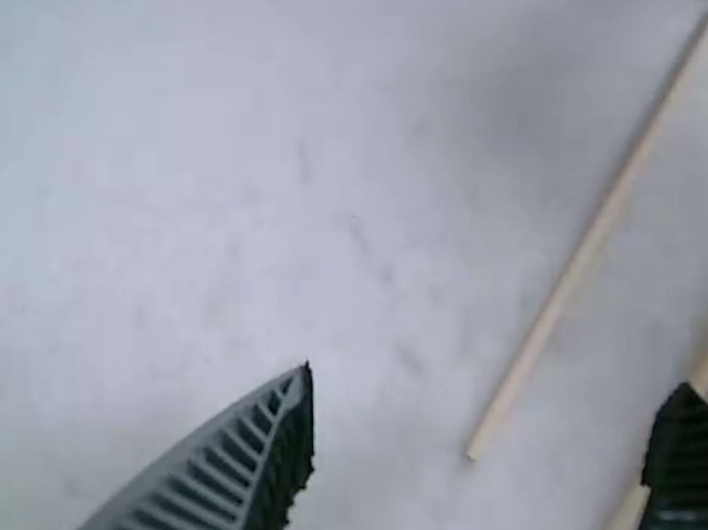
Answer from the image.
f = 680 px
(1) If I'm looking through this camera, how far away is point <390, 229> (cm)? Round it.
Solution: Its depth is about 24 centimetres.
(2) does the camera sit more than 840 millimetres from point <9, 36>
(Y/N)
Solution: N
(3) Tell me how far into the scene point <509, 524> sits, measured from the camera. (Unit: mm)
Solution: The camera is 184 millimetres from point <509, 524>.
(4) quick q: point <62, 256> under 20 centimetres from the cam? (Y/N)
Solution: N
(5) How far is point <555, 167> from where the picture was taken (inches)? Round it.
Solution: Approximately 9 inches.
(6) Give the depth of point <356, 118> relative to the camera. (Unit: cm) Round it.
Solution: Estimated at 27 centimetres.
